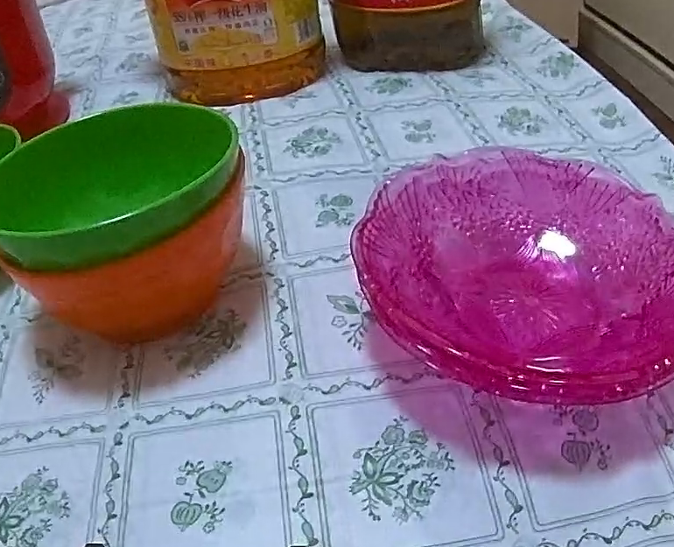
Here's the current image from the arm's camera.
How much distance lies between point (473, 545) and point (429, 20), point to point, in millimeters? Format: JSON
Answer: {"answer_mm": 502}
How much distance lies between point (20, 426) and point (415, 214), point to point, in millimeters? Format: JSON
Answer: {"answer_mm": 244}
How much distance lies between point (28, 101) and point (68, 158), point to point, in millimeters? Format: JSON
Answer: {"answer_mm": 248}
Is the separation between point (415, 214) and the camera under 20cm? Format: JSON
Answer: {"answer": false}
